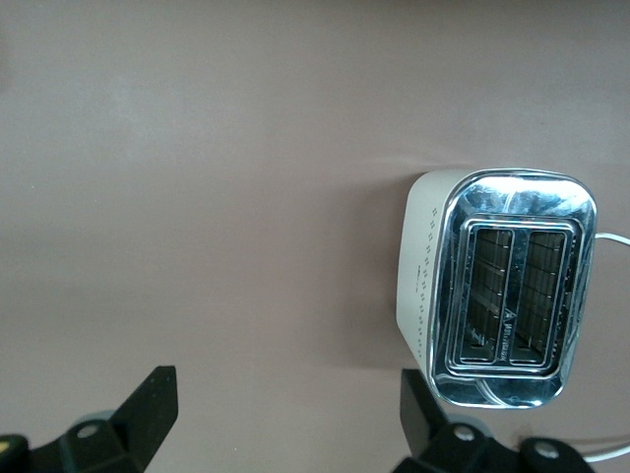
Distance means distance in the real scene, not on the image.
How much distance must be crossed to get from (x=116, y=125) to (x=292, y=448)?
1.794ft

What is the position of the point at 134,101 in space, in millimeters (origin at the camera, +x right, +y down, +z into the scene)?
(-248, -184, 512)

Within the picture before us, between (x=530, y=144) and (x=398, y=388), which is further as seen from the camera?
(x=398, y=388)

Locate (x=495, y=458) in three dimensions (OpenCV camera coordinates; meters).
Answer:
(0.047, 0.058, 0.100)

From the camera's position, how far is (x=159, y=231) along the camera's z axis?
0.540 m

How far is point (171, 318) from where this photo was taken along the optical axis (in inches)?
22.12

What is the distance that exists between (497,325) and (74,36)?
2.066 ft

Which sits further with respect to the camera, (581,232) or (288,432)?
(288,432)

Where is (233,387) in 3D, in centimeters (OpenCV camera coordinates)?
(-12.8, 22.9, 58.1)

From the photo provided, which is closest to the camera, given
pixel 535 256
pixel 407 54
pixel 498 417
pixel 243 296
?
pixel 535 256

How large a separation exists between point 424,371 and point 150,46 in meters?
0.527

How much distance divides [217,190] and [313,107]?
0.573ft

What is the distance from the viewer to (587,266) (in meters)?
0.371

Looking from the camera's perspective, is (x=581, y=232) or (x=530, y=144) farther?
(x=530, y=144)

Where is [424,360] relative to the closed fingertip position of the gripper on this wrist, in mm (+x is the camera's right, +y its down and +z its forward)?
(123, 68, 234)

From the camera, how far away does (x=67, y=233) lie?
540mm

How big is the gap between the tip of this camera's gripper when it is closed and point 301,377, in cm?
44.2

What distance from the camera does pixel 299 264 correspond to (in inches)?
21.65

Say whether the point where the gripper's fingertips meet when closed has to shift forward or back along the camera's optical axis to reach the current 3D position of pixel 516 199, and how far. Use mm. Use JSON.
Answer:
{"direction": "forward", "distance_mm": 192}

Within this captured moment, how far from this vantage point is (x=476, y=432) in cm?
10.3

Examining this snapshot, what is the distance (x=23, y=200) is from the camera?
53.2cm

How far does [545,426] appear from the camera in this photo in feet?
1.954

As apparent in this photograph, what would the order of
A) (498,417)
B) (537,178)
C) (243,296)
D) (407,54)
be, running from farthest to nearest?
1. (498,417)
2. (243,296)
3. (407,54)
4. (537,178)

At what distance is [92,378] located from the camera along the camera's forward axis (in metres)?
0.576

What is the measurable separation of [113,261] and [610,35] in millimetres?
749

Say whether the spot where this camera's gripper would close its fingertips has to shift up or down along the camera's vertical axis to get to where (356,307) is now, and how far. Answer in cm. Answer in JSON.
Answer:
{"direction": "down", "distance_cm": 4.3}

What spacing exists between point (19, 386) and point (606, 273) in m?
0.900
